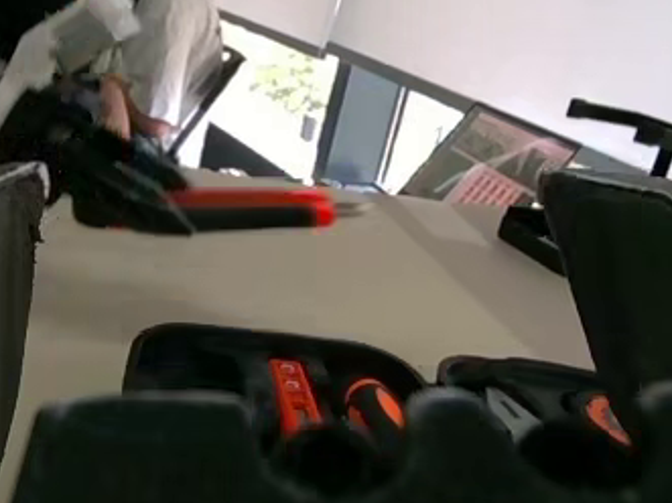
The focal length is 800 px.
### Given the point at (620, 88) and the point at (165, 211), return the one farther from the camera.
the point at (620, 88)

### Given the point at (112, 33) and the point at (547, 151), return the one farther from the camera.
the point at (547, 151)

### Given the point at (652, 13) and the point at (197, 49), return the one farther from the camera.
the point at (197, 49)

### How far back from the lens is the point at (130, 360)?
36.8 centimetres

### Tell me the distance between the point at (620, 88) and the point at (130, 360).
91.3 centimetres

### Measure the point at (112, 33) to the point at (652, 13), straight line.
89.8 centimetres

